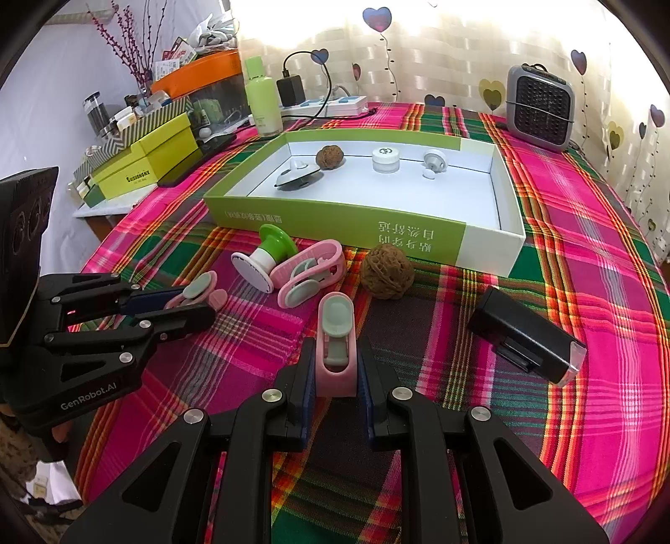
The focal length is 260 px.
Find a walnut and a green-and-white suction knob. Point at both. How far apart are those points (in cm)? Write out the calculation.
Walnut: pixel (387, 272), depth ≈ 12.8 cm
Green-and-white suction knob: pixel (261, 256), depth ≈ 15.2 cm
Difference across the image ≈ 7.2 cm
Depth difference = 15.2 − 12.8 = 2.4 cm
Total distance = √(difference across the image² + depth difference²) = √(7.2² + 2.4²) = 7.6 cm
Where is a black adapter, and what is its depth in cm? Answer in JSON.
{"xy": [291, 91], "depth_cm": 41.1}
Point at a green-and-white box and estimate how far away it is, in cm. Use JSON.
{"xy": [335, 221], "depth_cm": 16.1}
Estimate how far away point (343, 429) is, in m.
0.103
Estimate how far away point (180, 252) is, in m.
0.211
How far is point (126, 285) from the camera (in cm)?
13.2
